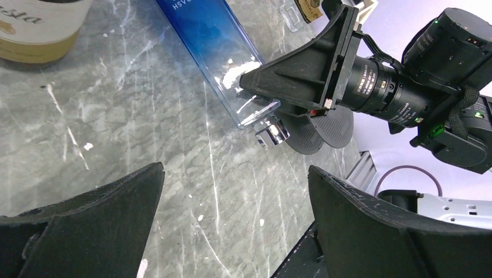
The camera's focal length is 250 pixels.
**does the bottle at column 40, row 22 fall within 0.067 m of gripper tips**
no

